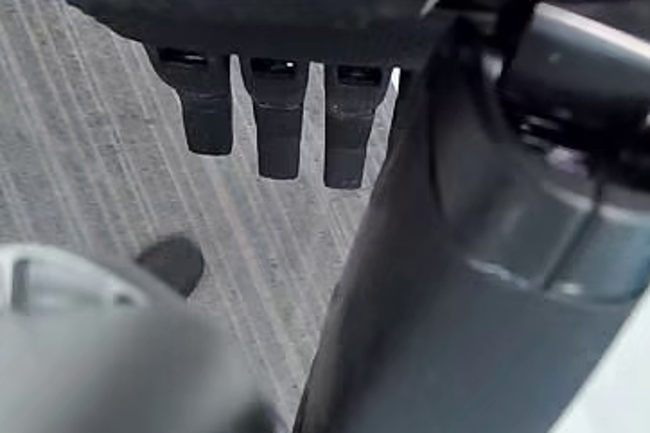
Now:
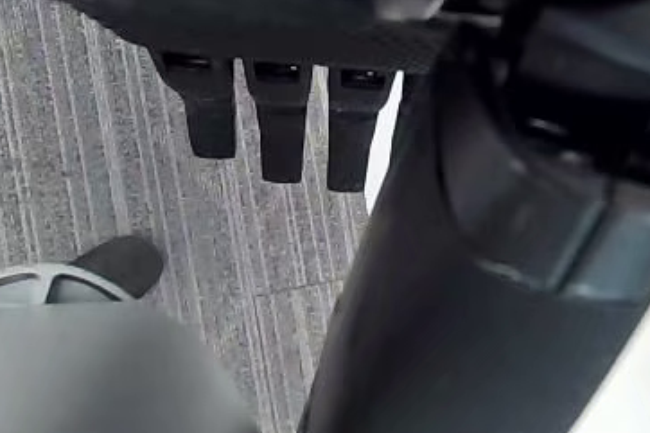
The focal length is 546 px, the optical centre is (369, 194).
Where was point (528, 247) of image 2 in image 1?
on the gripper
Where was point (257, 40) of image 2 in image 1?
on the gripper
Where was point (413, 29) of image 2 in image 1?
on the gripper
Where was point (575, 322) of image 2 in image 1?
on the gripper
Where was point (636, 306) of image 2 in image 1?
on the gripper
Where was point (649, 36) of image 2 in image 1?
on the gripper
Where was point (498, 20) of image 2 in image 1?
on the gripper
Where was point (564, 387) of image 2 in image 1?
on the gripper
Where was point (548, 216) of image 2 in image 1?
on the gripper
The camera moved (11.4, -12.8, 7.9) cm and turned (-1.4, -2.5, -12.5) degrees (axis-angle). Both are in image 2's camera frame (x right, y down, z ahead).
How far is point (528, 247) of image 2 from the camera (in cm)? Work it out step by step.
Match in image 1: it moves with the camera, so can't triangulate
Depth ≈ 5.2 cm
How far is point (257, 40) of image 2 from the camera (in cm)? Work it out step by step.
Match in image 1: it moves with the camera, so can't triangulate
Depth ≈ 8.4 cm
